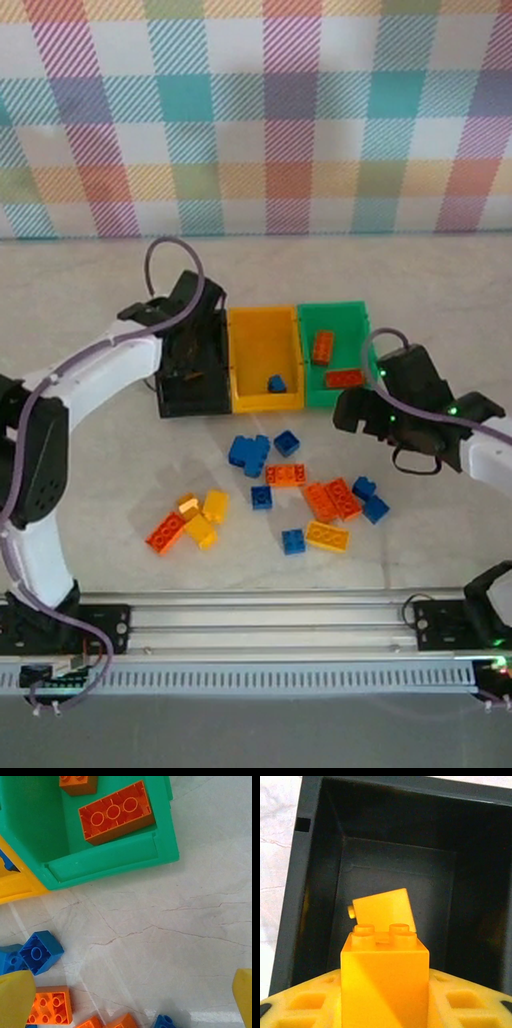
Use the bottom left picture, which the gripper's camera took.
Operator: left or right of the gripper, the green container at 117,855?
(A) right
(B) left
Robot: (B) left
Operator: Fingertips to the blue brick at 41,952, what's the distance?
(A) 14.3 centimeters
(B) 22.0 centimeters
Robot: (A) 14.3 centimeters
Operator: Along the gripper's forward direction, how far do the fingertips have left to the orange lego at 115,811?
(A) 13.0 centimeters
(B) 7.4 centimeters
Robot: (A) 13.0 centimeters
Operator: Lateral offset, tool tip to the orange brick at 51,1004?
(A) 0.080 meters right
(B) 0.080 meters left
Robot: (B) 0.080 meters left
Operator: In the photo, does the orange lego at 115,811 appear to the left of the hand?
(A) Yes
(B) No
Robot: (A) Yes
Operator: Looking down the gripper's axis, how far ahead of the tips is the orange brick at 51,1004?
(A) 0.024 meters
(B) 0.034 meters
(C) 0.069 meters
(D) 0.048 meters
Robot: (C) 0.069 meters
